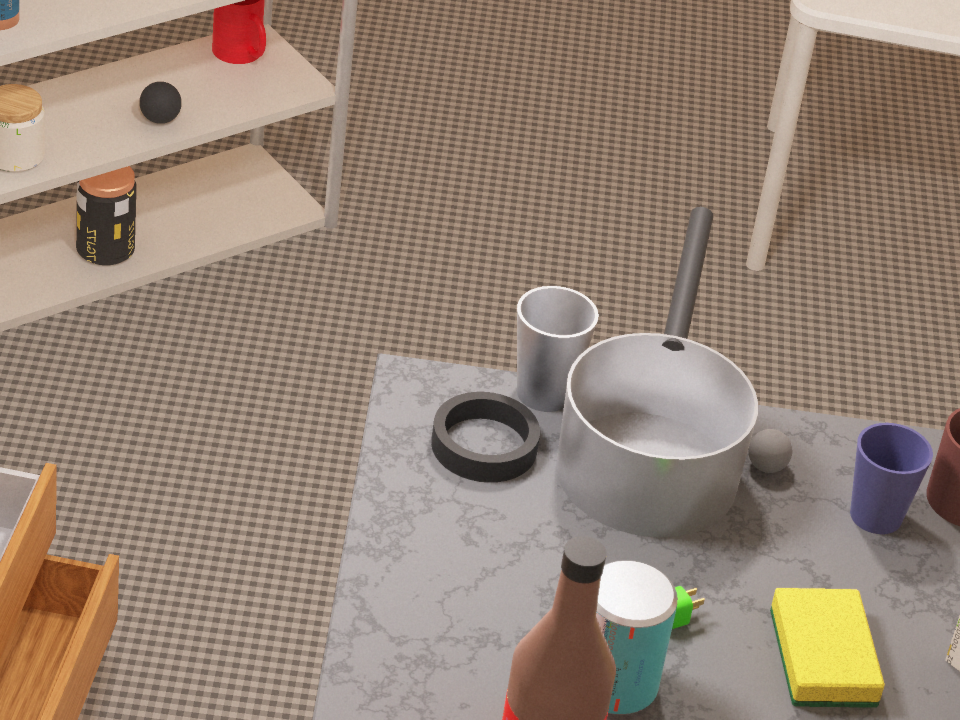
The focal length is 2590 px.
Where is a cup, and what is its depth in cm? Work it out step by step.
Location: (550, 343)
Edge pixels: (557, 286), (557, 410)
Size in the image = 410 − 286 = 124 px
Real size ≈ 11.4 cm
Depth = focal length × real size / size in the image = 2590 × 11.4 / 124 = 238.1 cm
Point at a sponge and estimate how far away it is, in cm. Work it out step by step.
Location: (826, 648)
Edge pixels: (781, 658), (871, 637)
Size in the image = √((871 − 781)² + (658 − 637)²) = 92 px
Real size ≈ 8.0 cm
Depth = focal length × real size / size in the image = 2590 × 8.0 / 92 = 225.2 cm
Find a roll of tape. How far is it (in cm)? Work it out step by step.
Location: (482, 462)
Edge pixels: (433, 430), (538, 443)
Size in the image = √((538 − 433)² + (443 − 430)²) = 106 px
Real size ≈ 9.5 cm
Depth = focal length × real size / size in the image = 2590 × 9.5 / 106 = 232.1 cm
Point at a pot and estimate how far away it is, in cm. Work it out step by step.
Location: (657, 416)
Edge pixels: (577, 358), (750, 382)
Size in the image = √((750 − 577)² + (382 − 358)²) = 175 px
Real size ≈ 15.6 cm
Depth = focal length × real size / size in the image = 2590 × 15.6 / 175 = 230.9 cm
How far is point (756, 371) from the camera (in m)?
3.70
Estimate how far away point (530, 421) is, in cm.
233.7
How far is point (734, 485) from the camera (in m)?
2.29
